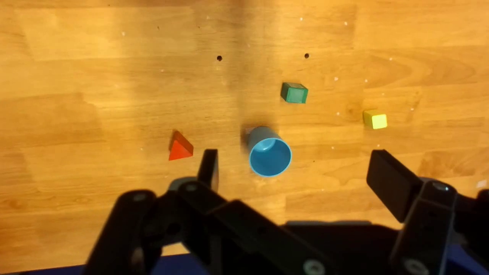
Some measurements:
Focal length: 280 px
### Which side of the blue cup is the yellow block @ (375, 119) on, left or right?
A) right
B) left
A

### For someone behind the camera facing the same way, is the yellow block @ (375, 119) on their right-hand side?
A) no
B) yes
B

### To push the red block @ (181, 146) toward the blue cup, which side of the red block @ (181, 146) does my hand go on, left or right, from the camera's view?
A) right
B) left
B

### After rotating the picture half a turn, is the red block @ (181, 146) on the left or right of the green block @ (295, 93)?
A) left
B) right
B

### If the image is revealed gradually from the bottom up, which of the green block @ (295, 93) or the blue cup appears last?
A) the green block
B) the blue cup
A

